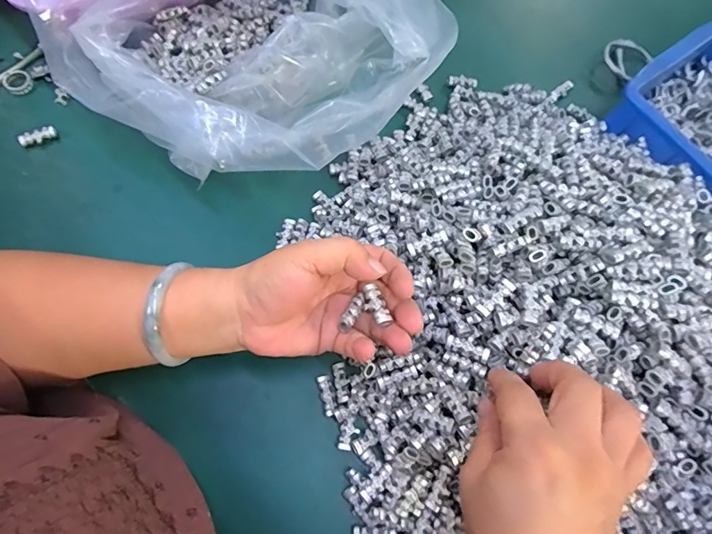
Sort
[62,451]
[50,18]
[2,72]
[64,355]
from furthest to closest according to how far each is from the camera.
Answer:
1. [2,72]
2. [50,18]
3. [64,355]
4. [62,451]

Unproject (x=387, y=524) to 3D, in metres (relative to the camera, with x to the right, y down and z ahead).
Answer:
(0.021, 0.177, 0.305)

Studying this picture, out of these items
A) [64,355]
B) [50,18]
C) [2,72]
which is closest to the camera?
[64,355]

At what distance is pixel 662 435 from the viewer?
293mm

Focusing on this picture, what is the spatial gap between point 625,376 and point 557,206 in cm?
12.6

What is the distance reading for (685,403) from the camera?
0.990 ft

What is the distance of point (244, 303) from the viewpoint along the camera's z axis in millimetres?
261

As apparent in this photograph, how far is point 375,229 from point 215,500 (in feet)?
0.766

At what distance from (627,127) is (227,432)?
1.431 feet

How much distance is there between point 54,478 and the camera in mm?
200

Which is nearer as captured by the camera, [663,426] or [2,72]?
[663,426]

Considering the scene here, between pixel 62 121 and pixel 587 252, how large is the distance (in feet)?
1.461

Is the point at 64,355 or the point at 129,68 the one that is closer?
the point at 64,355

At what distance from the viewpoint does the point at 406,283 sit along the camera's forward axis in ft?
0.923

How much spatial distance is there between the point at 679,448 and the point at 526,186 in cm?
20.0

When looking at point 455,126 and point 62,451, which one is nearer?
point 62,451

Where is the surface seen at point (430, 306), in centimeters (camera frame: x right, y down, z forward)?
(5.5, 3.0, 33.6)

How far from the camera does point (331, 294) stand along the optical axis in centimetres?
29.7

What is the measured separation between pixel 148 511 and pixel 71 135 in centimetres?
32.1

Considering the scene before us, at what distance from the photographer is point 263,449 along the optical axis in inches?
12.81

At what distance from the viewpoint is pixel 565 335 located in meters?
0.307

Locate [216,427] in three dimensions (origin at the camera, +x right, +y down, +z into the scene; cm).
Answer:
(-10.5, 12.0, 32.4)

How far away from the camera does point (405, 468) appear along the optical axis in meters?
0.314
